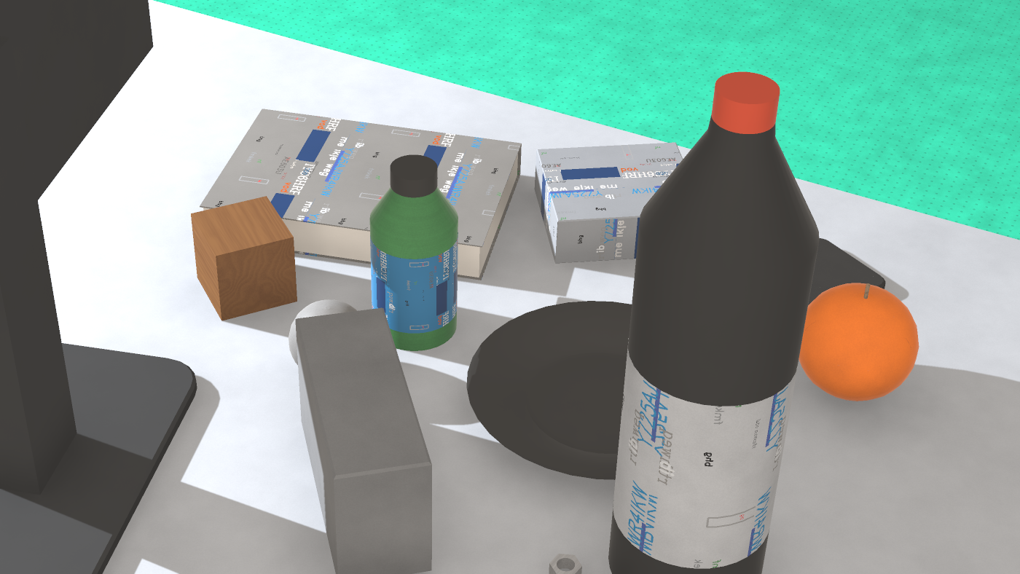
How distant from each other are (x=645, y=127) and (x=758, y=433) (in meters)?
2.363

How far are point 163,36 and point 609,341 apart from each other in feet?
1.829

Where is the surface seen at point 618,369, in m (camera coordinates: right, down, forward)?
(0.071, 0.054, 1.082)

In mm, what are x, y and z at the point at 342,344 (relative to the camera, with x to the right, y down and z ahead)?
(-98, 34, 967)

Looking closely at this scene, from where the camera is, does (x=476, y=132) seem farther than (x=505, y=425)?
Yes

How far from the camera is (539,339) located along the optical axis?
3.585 feet

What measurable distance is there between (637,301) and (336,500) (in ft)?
0.653

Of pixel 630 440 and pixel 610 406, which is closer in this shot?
pixel 630 440

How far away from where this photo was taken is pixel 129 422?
3.339ft

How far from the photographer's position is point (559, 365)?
1.084 metres

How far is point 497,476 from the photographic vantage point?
3.290 ft

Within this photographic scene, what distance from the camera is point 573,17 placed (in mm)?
3525

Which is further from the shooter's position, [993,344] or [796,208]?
[993,344]

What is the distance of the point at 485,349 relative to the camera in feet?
3.522

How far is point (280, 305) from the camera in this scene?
44.57 inches

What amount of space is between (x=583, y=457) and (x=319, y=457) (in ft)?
0.542

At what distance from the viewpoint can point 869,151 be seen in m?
3.125
